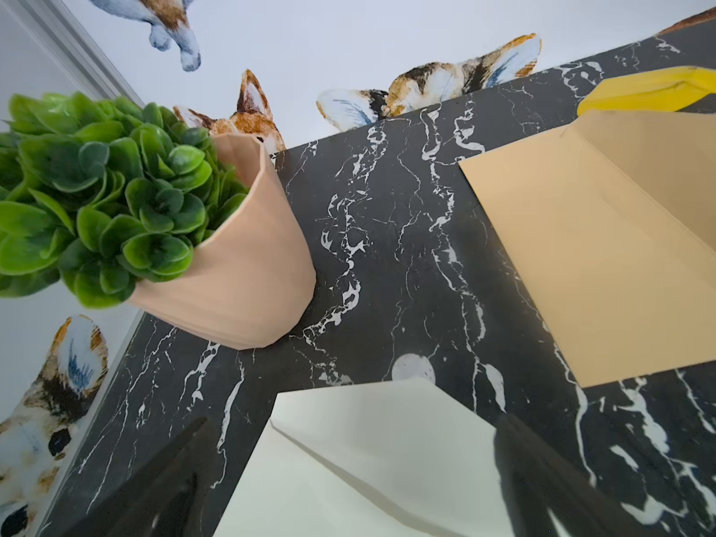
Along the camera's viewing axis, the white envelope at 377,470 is 7 in out.
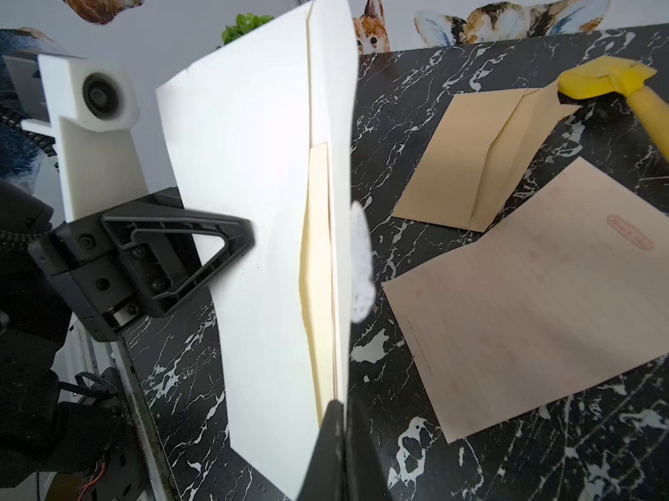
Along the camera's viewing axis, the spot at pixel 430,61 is 19 in out.
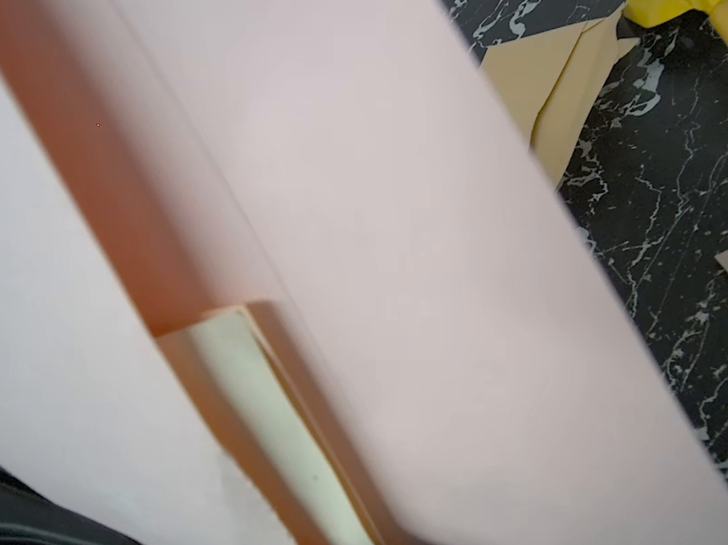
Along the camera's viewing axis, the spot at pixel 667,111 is 12 in out.
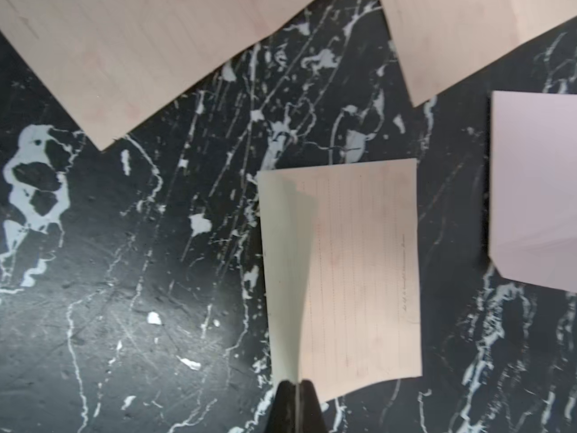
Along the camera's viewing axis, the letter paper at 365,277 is 8 in out.
